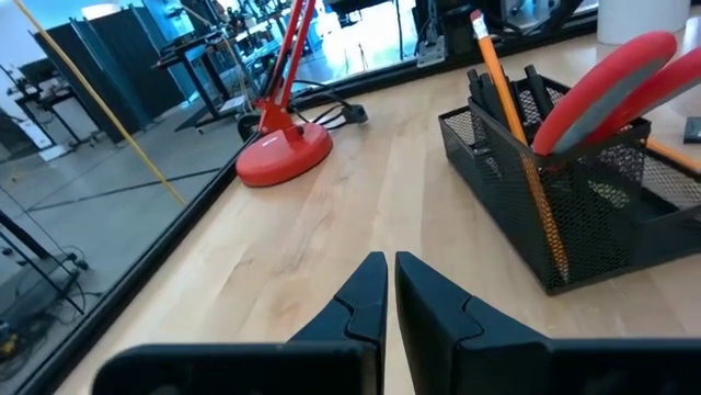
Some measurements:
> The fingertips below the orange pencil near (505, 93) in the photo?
yes
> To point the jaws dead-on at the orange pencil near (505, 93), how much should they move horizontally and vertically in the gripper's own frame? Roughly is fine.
8 cm right and 4 cm up
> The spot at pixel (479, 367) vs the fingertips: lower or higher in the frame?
lower
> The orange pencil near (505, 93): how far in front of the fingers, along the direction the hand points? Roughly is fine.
13 cm
